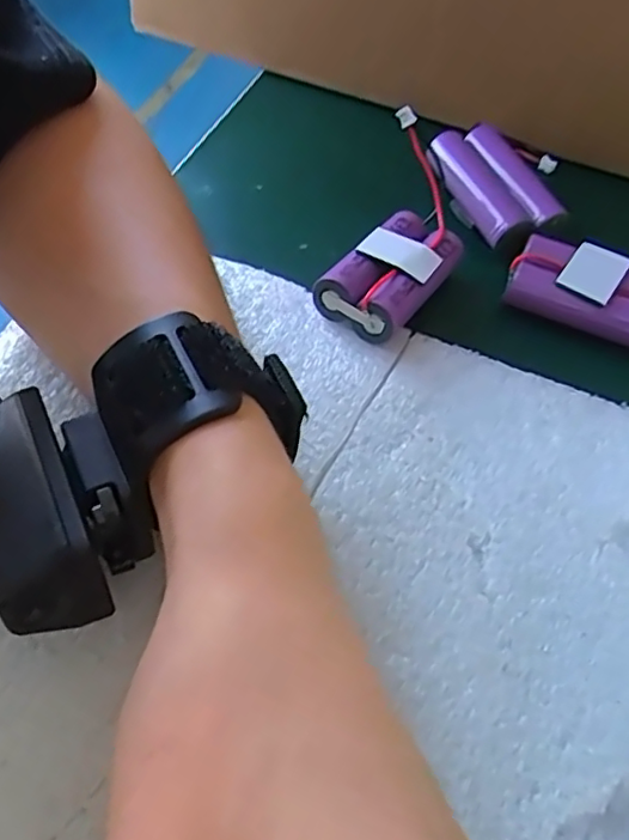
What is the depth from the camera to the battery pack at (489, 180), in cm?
31.3
